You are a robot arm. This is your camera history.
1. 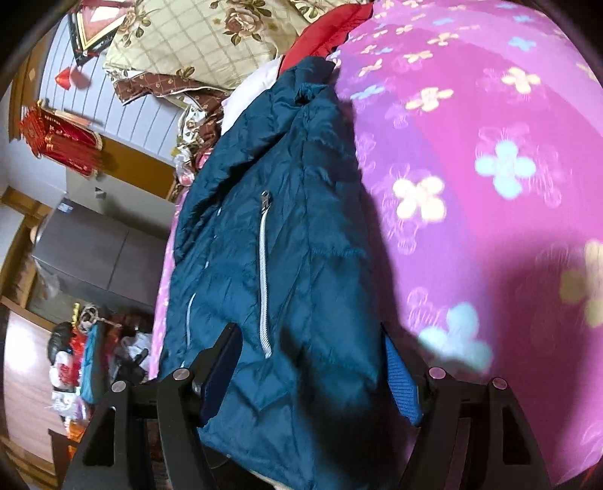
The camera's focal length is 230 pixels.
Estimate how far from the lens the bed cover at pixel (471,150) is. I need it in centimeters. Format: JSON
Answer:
{"answer_cm": 10.1}
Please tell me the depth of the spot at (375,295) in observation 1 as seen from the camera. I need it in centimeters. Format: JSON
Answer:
{"answer_cm": 11.2}
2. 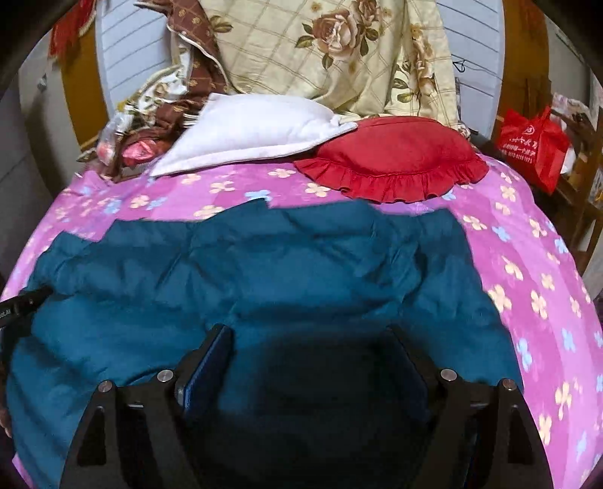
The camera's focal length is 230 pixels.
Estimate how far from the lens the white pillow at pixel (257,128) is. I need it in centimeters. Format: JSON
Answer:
{"answer_cm": 38.8}
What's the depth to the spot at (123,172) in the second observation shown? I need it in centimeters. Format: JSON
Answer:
{"answer_cm": 54.5}
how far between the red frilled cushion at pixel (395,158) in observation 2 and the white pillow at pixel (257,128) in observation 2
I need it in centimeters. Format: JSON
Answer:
{"answer_cm": 26.6}
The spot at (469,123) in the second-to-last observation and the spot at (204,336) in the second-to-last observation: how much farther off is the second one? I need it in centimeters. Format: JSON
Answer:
{"answer_cm": 13.4}
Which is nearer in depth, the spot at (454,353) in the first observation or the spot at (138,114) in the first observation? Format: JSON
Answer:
{"answer": "spot at (454,353) in the first observation"}
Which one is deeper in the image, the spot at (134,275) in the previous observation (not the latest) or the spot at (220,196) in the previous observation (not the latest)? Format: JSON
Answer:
{"answer": "spot at (134,275) in the previous observation (not the latest)"}
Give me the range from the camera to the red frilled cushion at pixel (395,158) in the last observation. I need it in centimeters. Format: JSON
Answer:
{"answer_cm": 31.9}
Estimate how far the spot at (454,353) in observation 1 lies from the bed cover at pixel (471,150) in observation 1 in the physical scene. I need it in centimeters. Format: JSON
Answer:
{"answer_cm": 11.7}
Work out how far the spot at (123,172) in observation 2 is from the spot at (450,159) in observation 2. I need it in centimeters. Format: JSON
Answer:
{"answer_cm": 90.0}
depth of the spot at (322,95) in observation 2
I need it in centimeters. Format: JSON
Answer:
{"answer_cm": 56.2}
